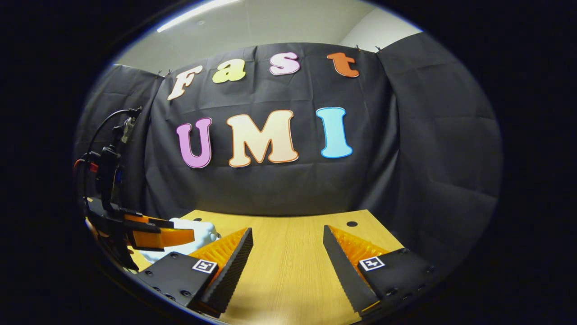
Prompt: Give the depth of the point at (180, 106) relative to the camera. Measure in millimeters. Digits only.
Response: 703

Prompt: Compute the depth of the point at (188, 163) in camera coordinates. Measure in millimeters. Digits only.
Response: 730

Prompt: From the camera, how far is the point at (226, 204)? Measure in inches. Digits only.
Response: 30.5

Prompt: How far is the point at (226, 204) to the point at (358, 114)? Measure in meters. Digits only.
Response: 0.972

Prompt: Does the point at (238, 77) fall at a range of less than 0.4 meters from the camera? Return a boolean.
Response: false

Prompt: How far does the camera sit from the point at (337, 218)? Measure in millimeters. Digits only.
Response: 706

